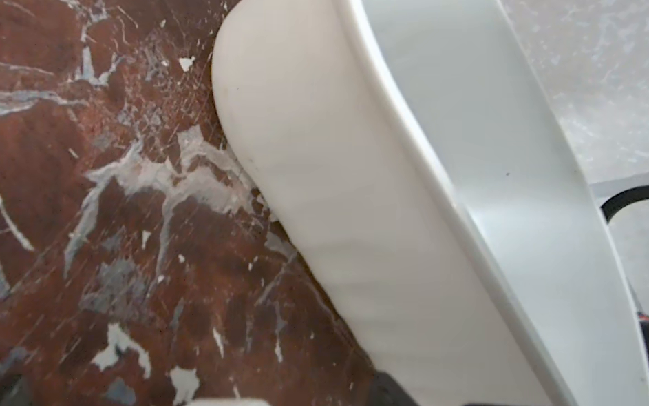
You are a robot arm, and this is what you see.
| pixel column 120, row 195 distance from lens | 12.0 cm. |
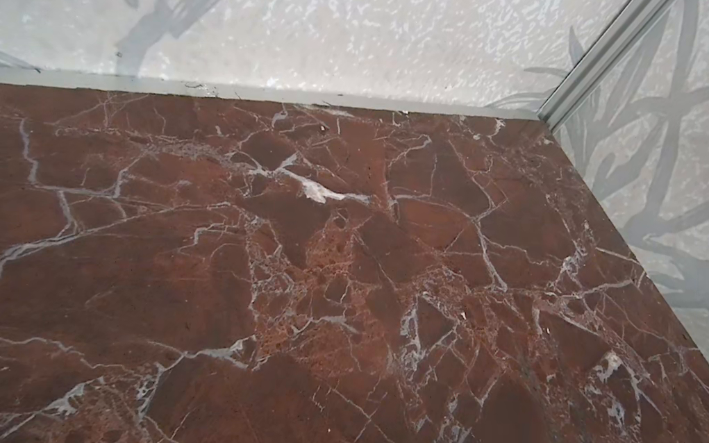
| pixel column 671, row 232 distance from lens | 63.0 cm. |
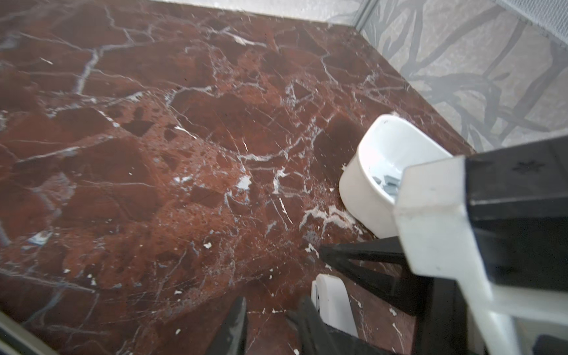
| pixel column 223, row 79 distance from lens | 33.8 cm. |
